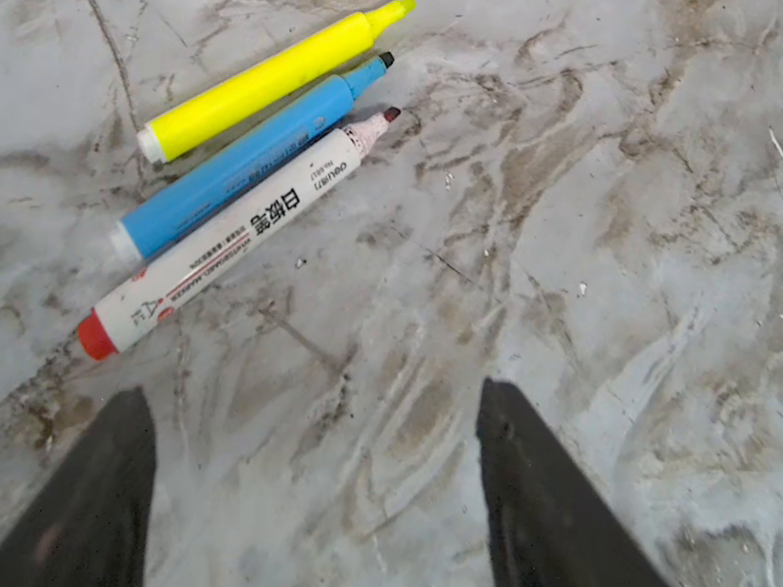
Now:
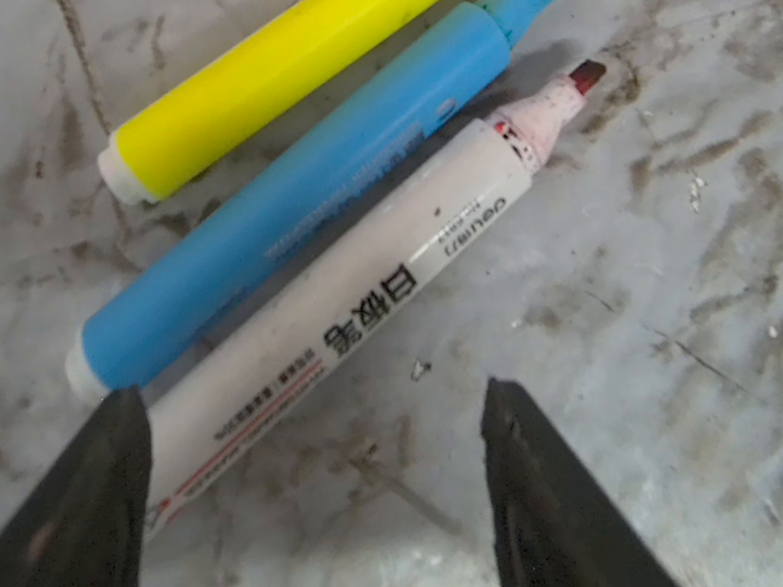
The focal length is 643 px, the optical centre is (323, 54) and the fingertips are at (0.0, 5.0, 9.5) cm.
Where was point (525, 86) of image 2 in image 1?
[361, 115]
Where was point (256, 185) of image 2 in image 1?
[215, 158]
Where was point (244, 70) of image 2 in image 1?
[216, 99]
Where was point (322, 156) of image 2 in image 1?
[253, 144]
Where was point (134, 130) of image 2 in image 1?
[159, 120]
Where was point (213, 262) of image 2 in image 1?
[194, 187]
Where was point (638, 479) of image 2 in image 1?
[415, 326]
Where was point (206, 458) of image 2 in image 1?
[181, 280]
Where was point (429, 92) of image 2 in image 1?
[311, 113]
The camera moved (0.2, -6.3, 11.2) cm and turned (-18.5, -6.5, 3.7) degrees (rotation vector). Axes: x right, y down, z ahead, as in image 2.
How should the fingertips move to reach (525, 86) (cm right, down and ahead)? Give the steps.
Same point in image 1: (361, 115)
Lens distortion: small
Corrected for the turn = (361, 115) rotated by (18.5, 6.5, -3.7) degrees = (434, -101)
Parallax in y = -101 - 86 = -187 px
Pixels from centre = -101 - 54 = -155 px
Depth = (focal length * move down - pixels from centre * move ahead) / parallax = (643 * (-6.3) - (-155) * 11.2) / (-187) = (-4050.9 - (-1736)) / (-187) = -2314.9 / (-187) = 12.4 cm
Right of the camera = (x - centre x) * depth / focal length = (525 - 323) * 12.4 / 643 = 3.9 cm
Down from the camera = (y - centre y) * depth / focal length = (86 - 54) * 12.4 / 643 = 0.6 cm
From the fingertips = (right, down, depth) - fingertips = (3.9, 0.6, 12.4) - (0.0, 5.0, 9.5) = (3.9, -4.4, 2.9) cm
Would the fingertips close on that exact spot? no
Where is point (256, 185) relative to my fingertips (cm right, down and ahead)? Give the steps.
Same point in image 1: (215, 158)
Lens distortion: small
Corrected for the turn = (215, 158) rotated by (18.5, 6.5, -3.7) degrees = (290, -47)
Parallax in y = -47 - 185 = -232 px
Pixels from centre = -47 - 54 = -101 px
Depth = (focal length * move down - pixels from centre * move ahead) / parallax = (643 * (-6.3) - (-101) * 11.2) / (-232) = (-4050.9 - (-1131.2)) / (-232) = -2919.7 / (-232) = 12.6 cm
Right of the camera ≈ -1.3 cm
Down from the camera ≈ 2.4 cm
From the fingertips = (right, down, depth) - fingertips = (-1.3, 2.4, 12.6) - (0.0, 5.0, 9.5) = (-1.3, -2.6, 3.1) cm
Would the fingertips close on that exact spot? no
